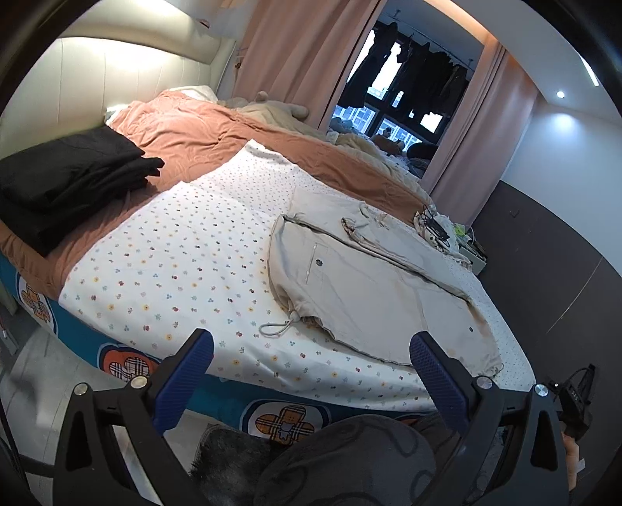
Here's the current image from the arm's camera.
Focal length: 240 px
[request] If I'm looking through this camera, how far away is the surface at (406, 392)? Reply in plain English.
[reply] Looking through the camera, the surface at (406, 392) is about 13.1 in away.
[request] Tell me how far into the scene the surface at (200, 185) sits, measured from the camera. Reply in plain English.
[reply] In camera coordinates, the surface at (200, 185) has a depth of 21.6 in.
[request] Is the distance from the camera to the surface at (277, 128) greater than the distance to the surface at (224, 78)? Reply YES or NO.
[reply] NO
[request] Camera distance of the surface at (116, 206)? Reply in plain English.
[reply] The picture puts the surface at (116, 206) at a depth of 12.8 in.
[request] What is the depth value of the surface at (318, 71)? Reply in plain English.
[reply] The estimated depth of the surface at (318, 71) from the camera is 52.2 in.
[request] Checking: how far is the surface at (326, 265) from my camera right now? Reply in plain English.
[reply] Along the camera's viewing axis, the surface at (326, 265) is 19.4 in out.
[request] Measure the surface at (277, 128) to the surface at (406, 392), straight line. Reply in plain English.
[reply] Taking depth into account, the surface at (277, 128) and the surface at (406, 392) are 43.6 in apart.
